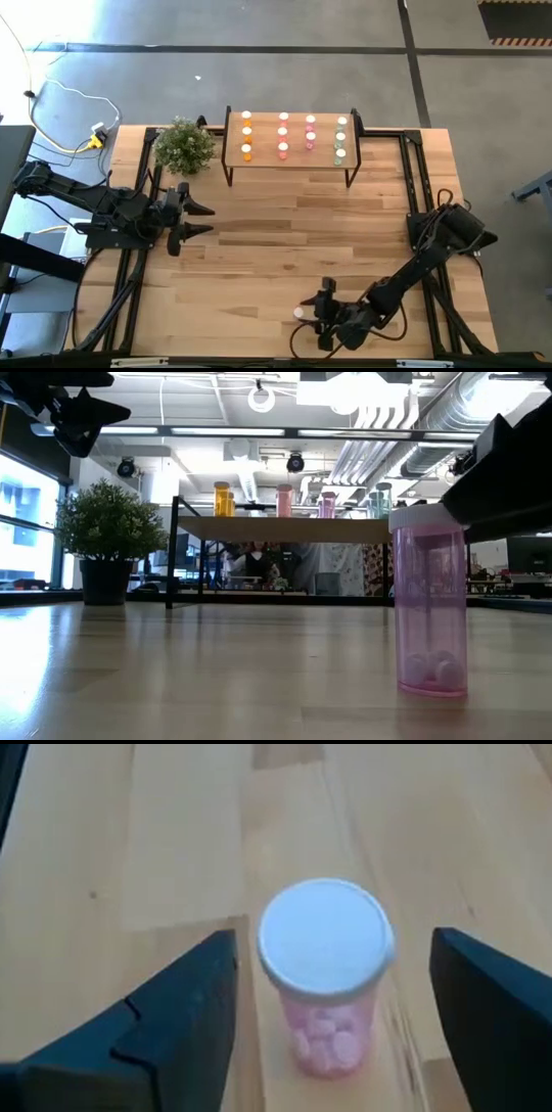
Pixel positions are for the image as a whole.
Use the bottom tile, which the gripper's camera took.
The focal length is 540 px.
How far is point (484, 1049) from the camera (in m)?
0.08
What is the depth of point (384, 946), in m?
0.10
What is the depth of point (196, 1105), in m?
0.08
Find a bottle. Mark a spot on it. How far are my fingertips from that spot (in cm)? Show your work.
Where the fingertips would meet: pixel (344, 950), depth ≈ 10.9 cm
Bottle: pixel (324, 972), depth ≈ 10.2 cm
Forward = object depth - fingertip depth = 10.2 - 10.9 = -0.7 cm
Right of the fingertips ≈ -0.4 cm
Down from the fingertips ≈ 0.3 cm
Straight-line distance = √(forward² + right² + down²) = √((-0.7)² + (-0.4)² + 0.3²) = 0.9 cm
